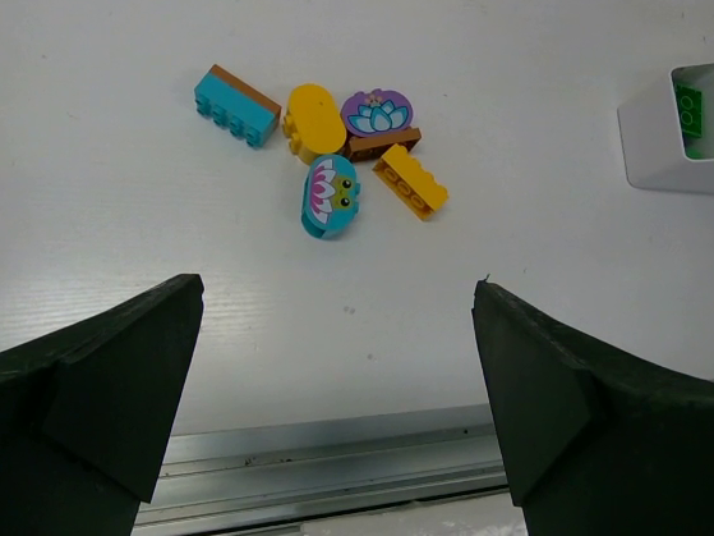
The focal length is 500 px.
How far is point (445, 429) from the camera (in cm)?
40.2
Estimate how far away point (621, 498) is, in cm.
6.9
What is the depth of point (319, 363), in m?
0.390
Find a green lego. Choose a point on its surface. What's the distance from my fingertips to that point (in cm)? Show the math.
Where the fingertips would meet: at (334, 290), depth ≈ 14.9 cm
Green lego: at (689, 97), depth ≈ 46.8 cm
Ahead = object depth - fingertip depth = 46.8 - 14.9 = 31.9 cm
Right of the fingertips ≈ 32.1 cm
Down from the fingertips ≈ -14.5 cm
Straight-line distance = sqrt(ahead^2 + right^2 + down^2) = sqrt(31.9^2 + 32.1^2 + (-14.5)^2) = 47.5 cm
